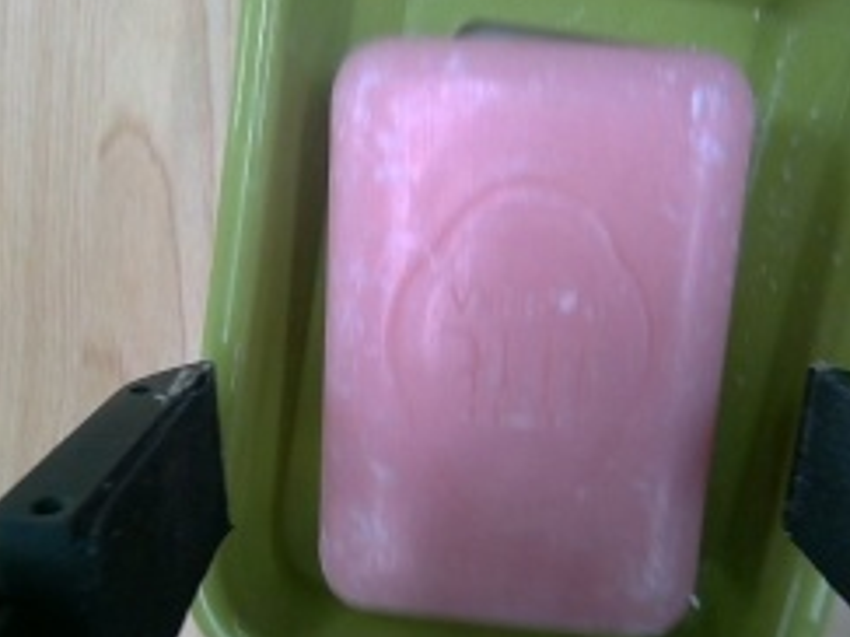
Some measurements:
<question>The length of the pink soap bar located at 540,159 is what? I need it in inches. A rough figure will do.</question>
<answer>3 inches</answer>
<question>distance from camera to the pink soap bar located at 540,159? I need it in inches. A rough figure will do.</question>
<answer>4 inches</answer>
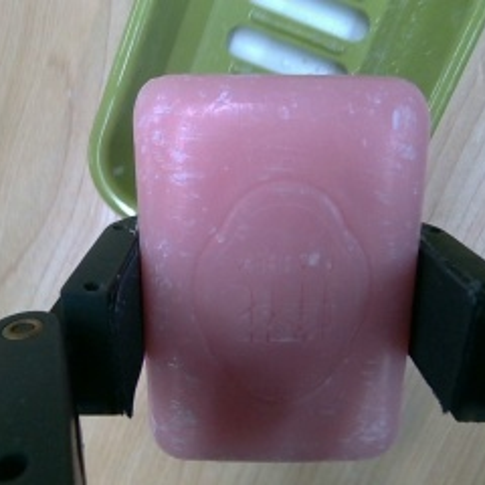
<question>distance from camera to the pink soap bar located at 281,158? I need it in inches. A rough figure will do.</question>
<answer>3 inches</answer>
